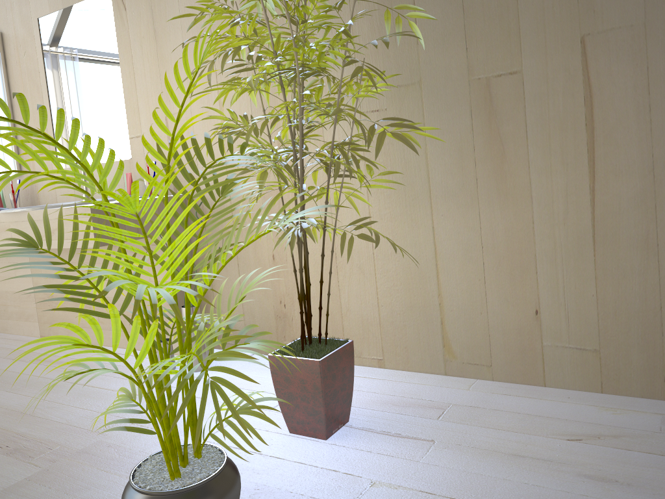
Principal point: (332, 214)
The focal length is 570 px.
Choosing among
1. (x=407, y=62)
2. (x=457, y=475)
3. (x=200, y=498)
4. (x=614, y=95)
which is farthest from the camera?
(x=407, y=62)

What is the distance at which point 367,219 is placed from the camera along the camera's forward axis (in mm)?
2303

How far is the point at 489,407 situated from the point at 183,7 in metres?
2.16

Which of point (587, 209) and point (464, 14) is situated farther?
point (464, 14)

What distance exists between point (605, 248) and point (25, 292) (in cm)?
318

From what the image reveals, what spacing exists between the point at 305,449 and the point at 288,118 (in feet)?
3.27

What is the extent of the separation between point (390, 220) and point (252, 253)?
0.73 m

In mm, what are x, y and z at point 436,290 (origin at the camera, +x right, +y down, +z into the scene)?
(395, 285, 2180)

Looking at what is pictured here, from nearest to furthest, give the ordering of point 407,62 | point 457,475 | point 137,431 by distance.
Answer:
point 137,431 → point 457,475 → point 407,62

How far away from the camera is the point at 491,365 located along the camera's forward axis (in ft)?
6.90

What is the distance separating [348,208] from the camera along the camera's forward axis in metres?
2.34

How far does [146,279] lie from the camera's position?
2850 millimetres

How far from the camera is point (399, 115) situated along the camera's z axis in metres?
2.18

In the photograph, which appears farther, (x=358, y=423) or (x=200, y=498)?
(x=358, y=423)

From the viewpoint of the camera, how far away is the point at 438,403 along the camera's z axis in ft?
6.43

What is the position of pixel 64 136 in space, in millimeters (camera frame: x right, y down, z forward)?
(-1532, -447, 3287)

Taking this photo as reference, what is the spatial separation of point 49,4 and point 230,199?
8.17 ft

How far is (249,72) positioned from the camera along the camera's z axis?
99.4 inches

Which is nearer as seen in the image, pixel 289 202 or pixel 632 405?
pixel 289 202

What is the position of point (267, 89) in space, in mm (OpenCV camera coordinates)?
(-211, -409, 1881)

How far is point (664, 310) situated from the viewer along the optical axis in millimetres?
1785

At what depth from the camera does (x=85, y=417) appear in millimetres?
2141

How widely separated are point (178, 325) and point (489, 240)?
3.96ft
